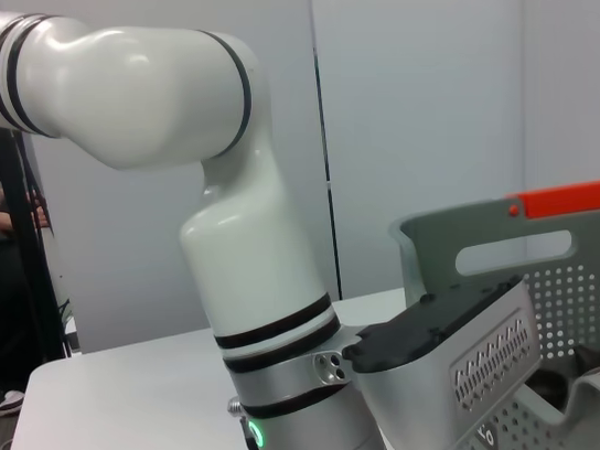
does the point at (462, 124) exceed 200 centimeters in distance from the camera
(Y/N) N.
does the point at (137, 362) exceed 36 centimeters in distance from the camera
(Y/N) Y.
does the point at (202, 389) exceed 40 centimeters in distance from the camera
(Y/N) Y.
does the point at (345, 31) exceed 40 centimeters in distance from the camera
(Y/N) Y.
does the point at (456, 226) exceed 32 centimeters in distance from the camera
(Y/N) Y.
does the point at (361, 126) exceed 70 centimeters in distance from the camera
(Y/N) Y.
